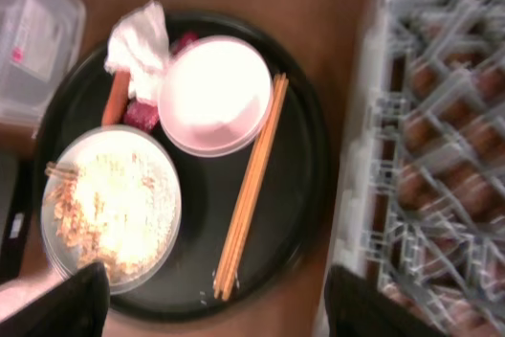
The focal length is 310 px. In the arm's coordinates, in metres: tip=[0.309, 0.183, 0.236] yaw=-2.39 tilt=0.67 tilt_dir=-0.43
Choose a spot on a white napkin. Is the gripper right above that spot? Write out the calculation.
White napkin: at (139, 41)
Where the gripper would land: (280, 239)
Offset right in the picture: about -0.149 m
Offset up in the picture: about 0.223 m
Picture right, in the arm's axes = (cos(yaw), sin(yaw)) = (cos(-2.39), sin(-2.39)) = (-0.731, -0.683)
Picture up, in the arm's axes = (-sin(yaw), cos(yaw)) = (0.683, -0.731)
Move = offset right * picture right + offset up * picture up = -0.149 * (-0.731, -0.683) + 0.223 * (0.683, -0.731) = (0.261, -0.061) m
New position = tip + move = (0.309, 0.183) + (0.261, -0.061) = (0.570, 0.122) m
Distance to move = sqrt(0.261^2 + (-0.061)^2) = 0.268 m
Lined up (within 0.02 m)? 0.268 >= 0.02, so no
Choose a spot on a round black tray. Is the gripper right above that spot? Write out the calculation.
Round black tray: at (172, 299)
Where the gripper would land: (280, 239)
Offset right in the picture: about -0.119 m
Offset up in the picture: about -0.066 m
Picture right, in the arm's axes = (cos(yaw), sin(yaw)) = (cos(-2.39), sin(-2.39)) = (-0.731, -0.683)
Picture up, in the arm's axes = (-sin(yaw), cos(yaw)) = (0.683, -0.731)
Move = offset right * picture right + offset up * picture up = -0.119 * (-0.731, -0.683) + (-0.066) * (0.683, -0.731) = (0.042, 0.130) m
New position = tip + move = (0.309, 0.183) + (0.042, 0.130) = (0.351, 0.313) m
Distance to move = sqrt(0.042^2 + 0.130^2) = 0.137 m
Lined up (within 0.02 m)? 0.137 >= 0.02, so no
